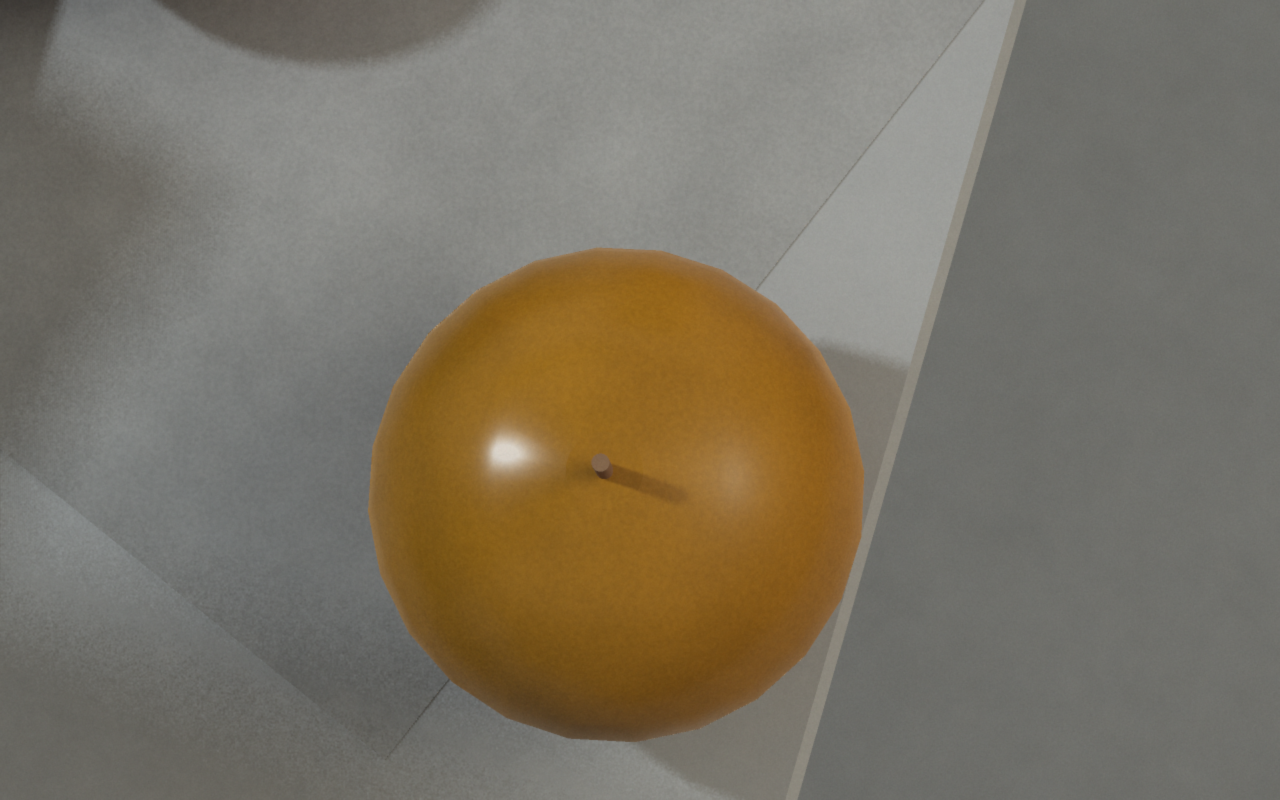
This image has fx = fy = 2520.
<question>The spot at pixel (82, 471) closer than the spot at pixel (561, 345)? Answer yes or no.</question>
<answer>No.</answer>
<question>Need depth of the spot at pixel (594, 296) from the camera.</question>
<answer>37.0 cm from the camera.</answer>
<question>Work out whether the spot at pixel (178, 29) or the spot at pixel (808, 618) is the more distant one.</question>
<answer>The spot at pixel (178, 29) is farther.</answer>
<question>What's the distance to the spot at pixel (407, 625) from the camera position?</question>
<answer>That's 38.5 cm.</answer>
<question>Distance of the spot at pixel (736, 678) from camera < 20 cm? Answer yes or no.</question>
<answer>No.</answer>
<question>Any idea how far the spot at pixel (178, 29) is from the spot at pixel (736, 678)?</question>
<answer>Roughly 15.9 cm.</answer>
<question>Kindly provide the distance between the spot at pixel (82, 471) and the spot at pixel (594, 296).</question>
<answer>Roughly 11.2 cm.</answer>
